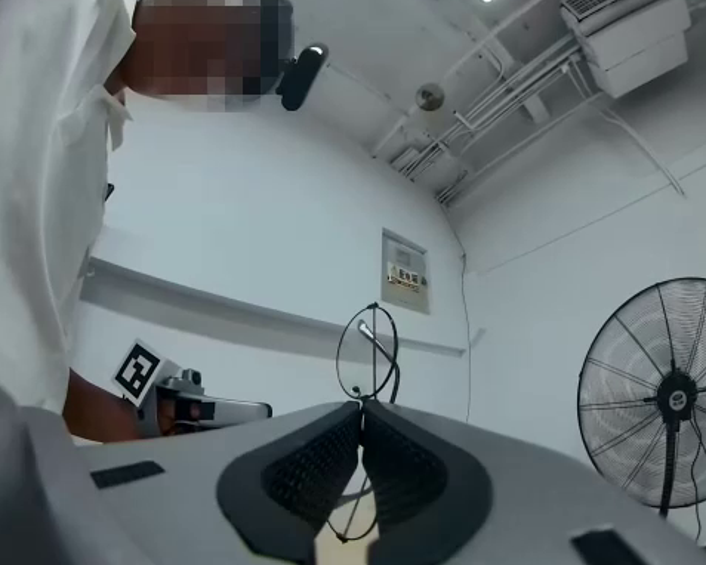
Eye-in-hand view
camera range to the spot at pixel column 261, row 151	4.2 feet
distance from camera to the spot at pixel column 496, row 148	6.1 feet
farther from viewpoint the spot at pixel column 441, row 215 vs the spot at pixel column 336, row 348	The spot at pixel column 441, row 215
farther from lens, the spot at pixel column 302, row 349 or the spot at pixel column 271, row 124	The spot at pixel column 271, row 124
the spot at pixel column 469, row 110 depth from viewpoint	4.9 feet
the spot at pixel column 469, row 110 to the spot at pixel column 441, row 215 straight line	3.4 feet
